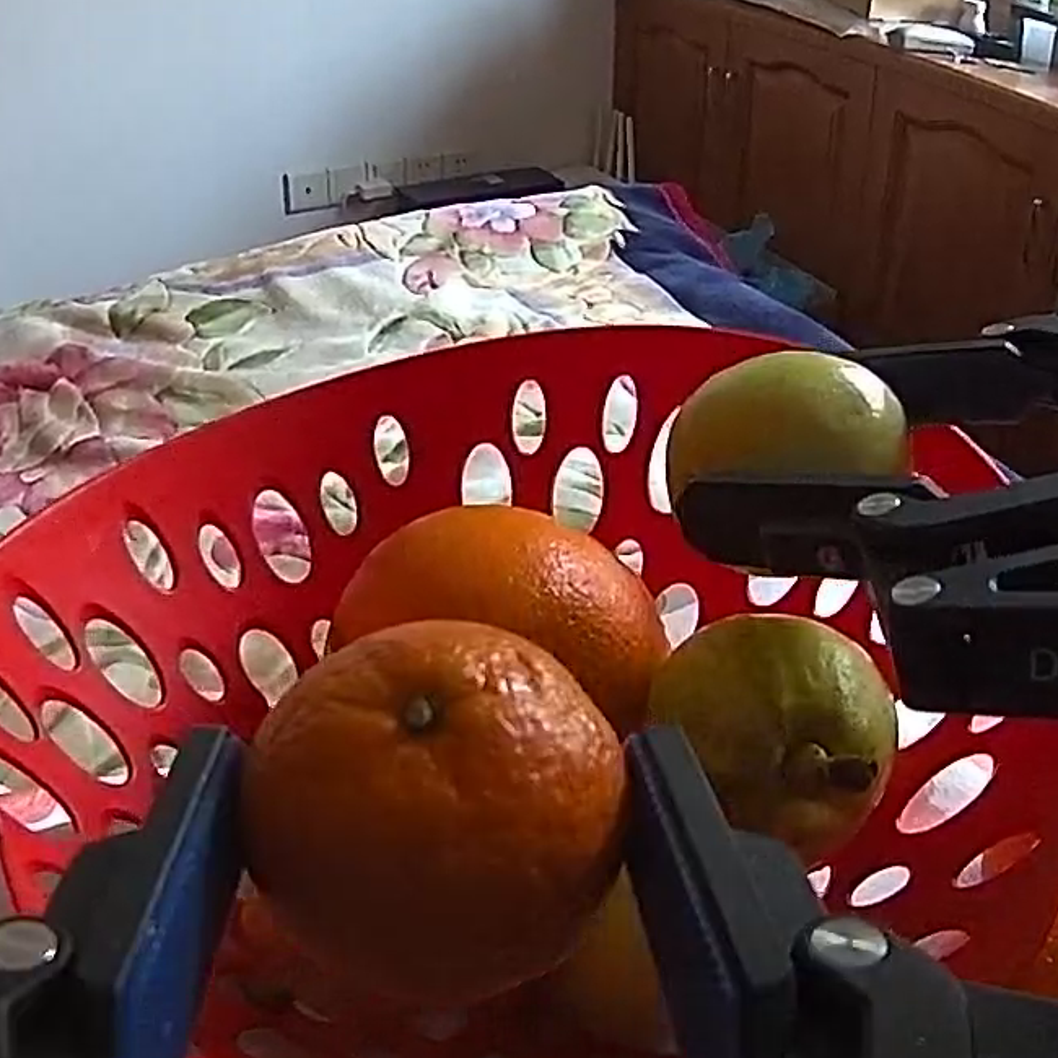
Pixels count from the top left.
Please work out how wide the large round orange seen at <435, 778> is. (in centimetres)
4.2
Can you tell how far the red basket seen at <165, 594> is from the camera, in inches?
9.8
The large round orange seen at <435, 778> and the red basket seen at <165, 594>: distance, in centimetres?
16.6
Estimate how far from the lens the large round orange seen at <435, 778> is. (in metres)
0.098
